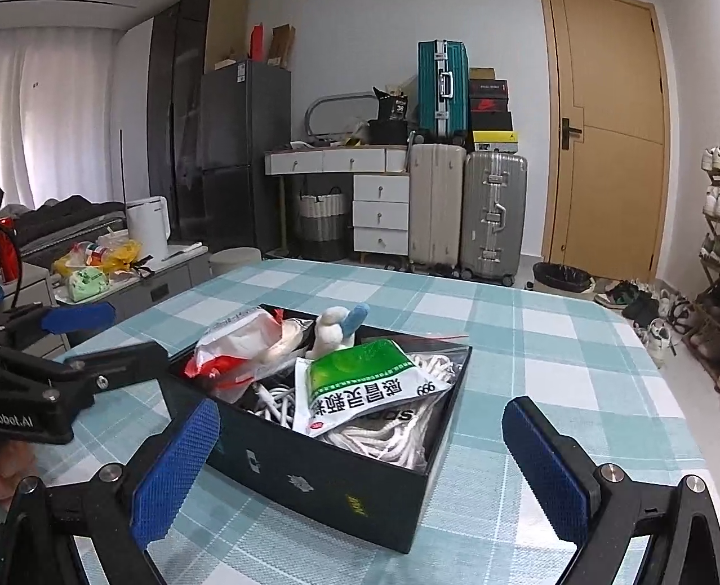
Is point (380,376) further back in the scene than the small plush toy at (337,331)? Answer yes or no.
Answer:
no
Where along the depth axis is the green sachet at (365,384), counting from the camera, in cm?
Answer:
17.9 cm
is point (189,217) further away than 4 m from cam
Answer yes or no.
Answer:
no
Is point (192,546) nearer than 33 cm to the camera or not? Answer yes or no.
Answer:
yes
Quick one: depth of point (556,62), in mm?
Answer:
1647 mm
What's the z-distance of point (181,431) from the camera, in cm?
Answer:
7.9 cm
